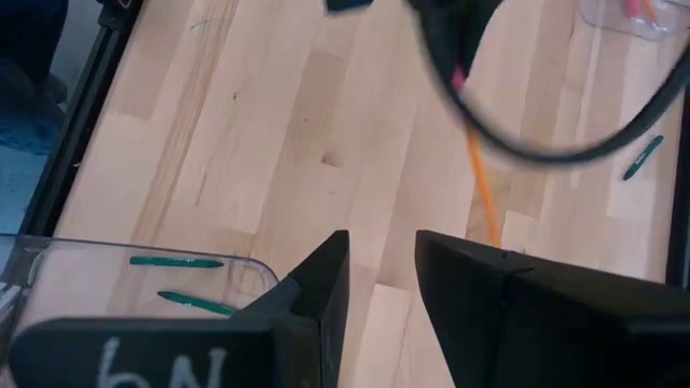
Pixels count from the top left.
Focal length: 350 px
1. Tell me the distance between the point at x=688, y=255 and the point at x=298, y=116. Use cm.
53.2
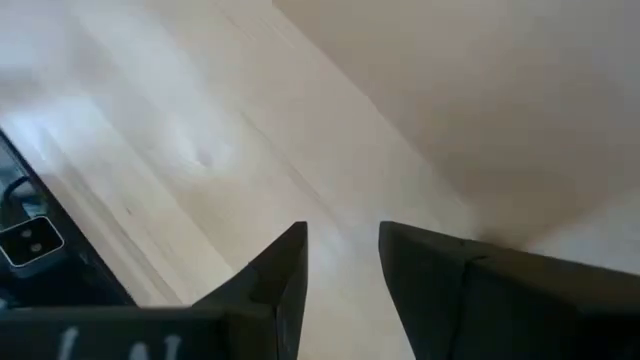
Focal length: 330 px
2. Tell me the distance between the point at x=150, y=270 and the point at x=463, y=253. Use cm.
30.1
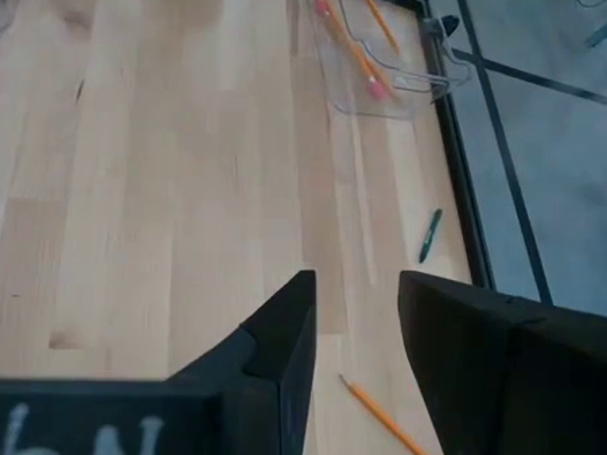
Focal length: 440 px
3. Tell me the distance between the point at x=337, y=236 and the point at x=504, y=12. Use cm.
283.4
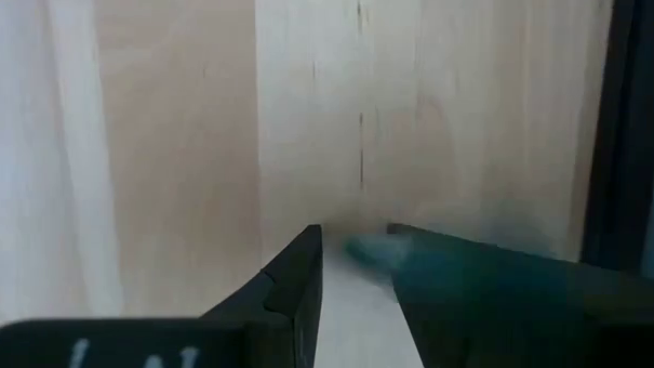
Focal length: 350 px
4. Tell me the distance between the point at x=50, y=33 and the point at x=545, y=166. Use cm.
15.2
